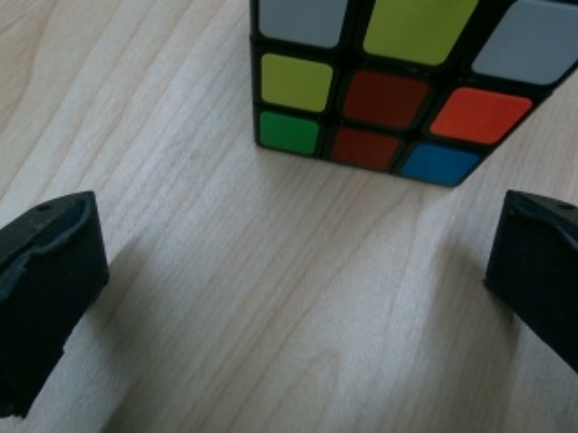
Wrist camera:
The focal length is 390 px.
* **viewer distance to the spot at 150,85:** 11.9 centimeters
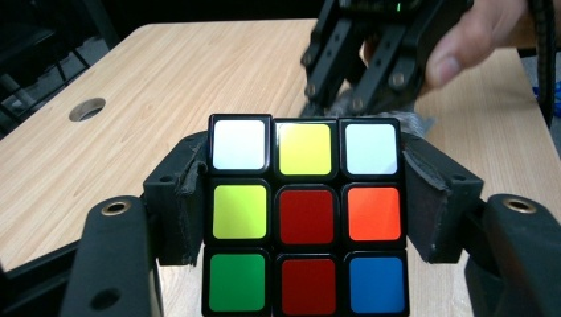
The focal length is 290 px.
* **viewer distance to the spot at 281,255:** 8.4 centimeters
